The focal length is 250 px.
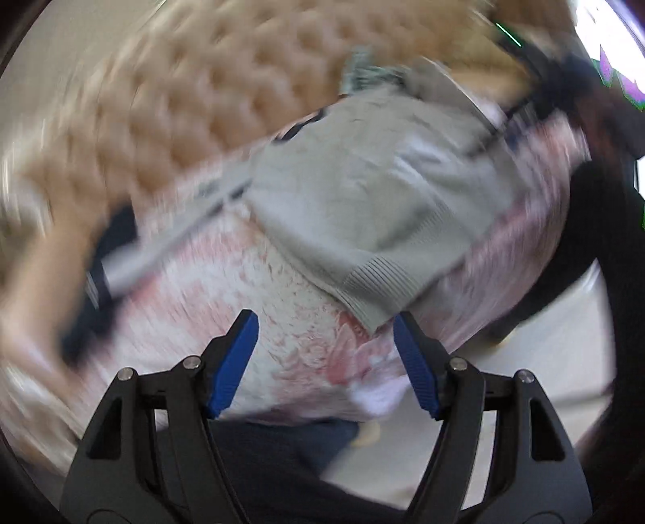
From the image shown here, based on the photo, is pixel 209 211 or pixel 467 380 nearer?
pixel 467 380

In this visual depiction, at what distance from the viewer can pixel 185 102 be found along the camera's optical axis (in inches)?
19.69

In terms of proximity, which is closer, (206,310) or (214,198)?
(206,310)

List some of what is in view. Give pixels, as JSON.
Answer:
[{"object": "grey sweater", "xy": [375, 202]}]

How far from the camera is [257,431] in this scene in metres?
0.219

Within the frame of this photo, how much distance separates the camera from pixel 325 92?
63.3 cm

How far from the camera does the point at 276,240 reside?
291mm

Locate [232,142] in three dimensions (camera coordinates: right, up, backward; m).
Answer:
(-0.252, 0.317, -0.615)

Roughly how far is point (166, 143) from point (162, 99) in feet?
0.429

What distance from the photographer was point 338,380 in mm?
224

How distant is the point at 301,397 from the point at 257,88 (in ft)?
2.296

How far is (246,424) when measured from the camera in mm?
222

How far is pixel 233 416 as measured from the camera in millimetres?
217

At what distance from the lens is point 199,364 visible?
0.075 m

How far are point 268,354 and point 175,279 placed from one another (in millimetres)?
183

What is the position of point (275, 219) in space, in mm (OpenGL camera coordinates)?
(-58, 45, -300)

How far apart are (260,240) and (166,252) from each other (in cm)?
17.9

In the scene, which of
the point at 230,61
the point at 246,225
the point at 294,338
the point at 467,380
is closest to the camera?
the point at 467,380
